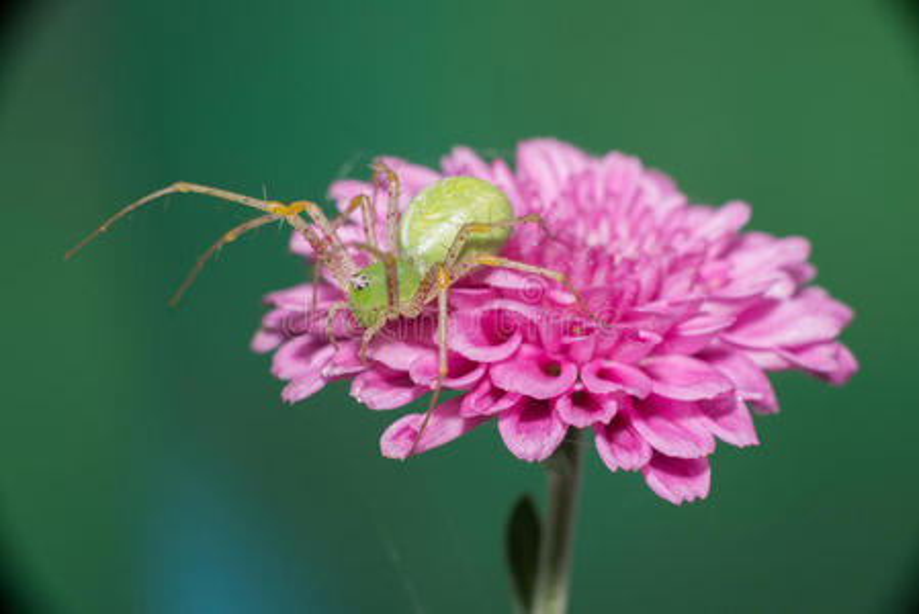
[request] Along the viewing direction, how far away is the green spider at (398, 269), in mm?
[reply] Estimated at 82 millimeters.
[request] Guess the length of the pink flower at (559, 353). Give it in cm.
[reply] Around 4.5 centimeters long.
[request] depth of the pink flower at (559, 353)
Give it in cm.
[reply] 8.1 centimeters or so.
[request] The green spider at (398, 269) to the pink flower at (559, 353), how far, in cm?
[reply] I'd say 1.4 centimeters.
